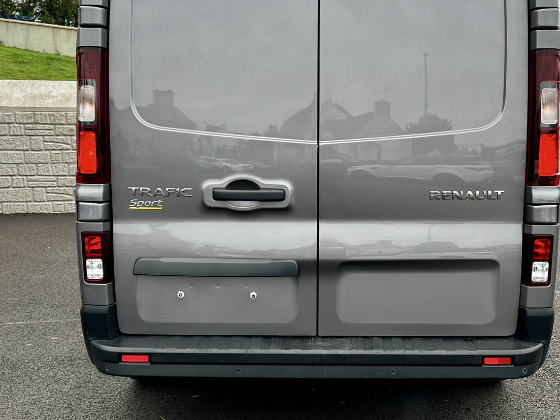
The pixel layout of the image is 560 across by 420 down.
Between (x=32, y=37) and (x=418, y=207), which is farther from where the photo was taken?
(x=32, y=37)

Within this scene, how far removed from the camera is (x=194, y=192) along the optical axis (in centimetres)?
289

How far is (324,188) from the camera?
2.87 meters

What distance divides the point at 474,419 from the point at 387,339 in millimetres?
989

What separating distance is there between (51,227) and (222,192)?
653cm

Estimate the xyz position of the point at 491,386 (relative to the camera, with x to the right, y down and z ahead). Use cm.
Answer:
(128, 107, 399)

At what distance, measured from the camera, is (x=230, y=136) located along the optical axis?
286cm

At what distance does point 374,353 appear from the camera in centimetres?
288

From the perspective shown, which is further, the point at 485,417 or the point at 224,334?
the point at 485,417

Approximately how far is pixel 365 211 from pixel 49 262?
512 centimetres

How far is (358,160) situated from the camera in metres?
2.85

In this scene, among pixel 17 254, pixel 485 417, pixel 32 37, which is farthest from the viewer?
pixel 32 37

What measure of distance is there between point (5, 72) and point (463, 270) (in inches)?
683

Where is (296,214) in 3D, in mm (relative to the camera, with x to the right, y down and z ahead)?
(73, 19, 2901)

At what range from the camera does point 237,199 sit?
9.43ft

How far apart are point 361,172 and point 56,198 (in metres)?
7.54

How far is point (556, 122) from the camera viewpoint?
2771mm

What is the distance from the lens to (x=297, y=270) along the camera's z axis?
9.57 feet

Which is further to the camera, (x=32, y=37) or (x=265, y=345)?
(x=32, y=37)

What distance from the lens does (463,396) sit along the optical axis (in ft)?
12.7

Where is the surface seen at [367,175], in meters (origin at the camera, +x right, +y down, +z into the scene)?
(0.38, -0.15, 2.86)

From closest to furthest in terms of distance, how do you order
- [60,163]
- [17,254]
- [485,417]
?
[485,417]
[17,254]
[60,163]

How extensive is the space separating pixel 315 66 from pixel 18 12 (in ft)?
145
